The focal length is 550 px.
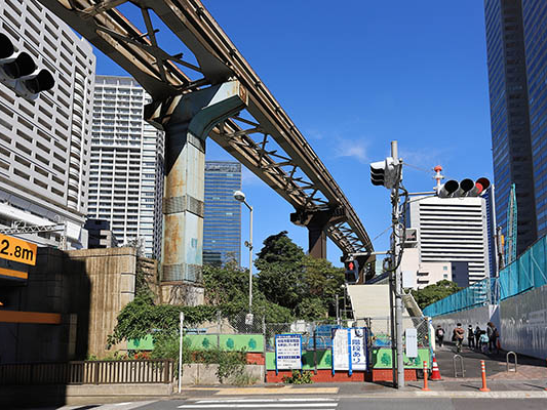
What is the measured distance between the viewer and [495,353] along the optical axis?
32.8 metres

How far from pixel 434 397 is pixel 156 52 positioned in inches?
710

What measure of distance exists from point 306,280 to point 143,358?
3738cm

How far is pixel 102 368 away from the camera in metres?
19.6

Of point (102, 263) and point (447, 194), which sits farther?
point (102, 263)

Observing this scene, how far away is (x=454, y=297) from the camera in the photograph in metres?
56.7

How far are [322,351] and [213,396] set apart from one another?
15.8 ft

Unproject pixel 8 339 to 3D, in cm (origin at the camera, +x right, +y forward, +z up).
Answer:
(-1163, 2420, -593)

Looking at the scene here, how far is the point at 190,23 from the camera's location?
2322cm

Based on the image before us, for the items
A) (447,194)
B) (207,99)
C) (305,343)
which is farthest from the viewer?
(207,99)

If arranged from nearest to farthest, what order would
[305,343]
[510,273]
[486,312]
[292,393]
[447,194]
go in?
[447,194] → [292,393] → [305,343] → [510,273] → [486,312]

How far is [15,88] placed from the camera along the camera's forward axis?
7.01 m

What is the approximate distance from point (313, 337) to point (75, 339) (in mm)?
10043

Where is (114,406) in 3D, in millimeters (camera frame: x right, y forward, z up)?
(-4958, 17119, -6287)

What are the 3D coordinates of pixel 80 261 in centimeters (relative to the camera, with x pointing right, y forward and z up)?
(-867, 2470, -256)

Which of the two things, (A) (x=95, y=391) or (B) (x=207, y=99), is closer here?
(A) (x=95, y=391)

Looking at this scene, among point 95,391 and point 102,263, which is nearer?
point 95,391

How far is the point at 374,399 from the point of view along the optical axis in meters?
16.3

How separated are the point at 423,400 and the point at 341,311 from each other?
54.2m

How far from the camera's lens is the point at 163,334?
2243 cm

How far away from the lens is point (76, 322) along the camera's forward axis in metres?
23.2

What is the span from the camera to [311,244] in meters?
58.2

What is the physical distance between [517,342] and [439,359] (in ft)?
16.1
